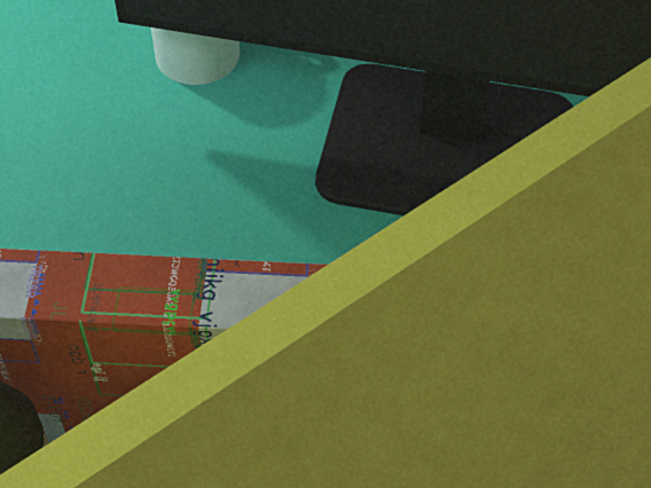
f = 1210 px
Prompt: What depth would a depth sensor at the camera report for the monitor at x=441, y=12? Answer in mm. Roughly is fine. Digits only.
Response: 970

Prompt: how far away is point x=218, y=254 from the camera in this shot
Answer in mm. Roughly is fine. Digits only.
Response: 1037

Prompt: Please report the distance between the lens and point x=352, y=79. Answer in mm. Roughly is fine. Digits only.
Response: 1145

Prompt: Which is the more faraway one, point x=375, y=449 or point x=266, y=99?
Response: point x=266, y=99

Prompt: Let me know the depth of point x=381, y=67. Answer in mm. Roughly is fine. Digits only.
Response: 1155

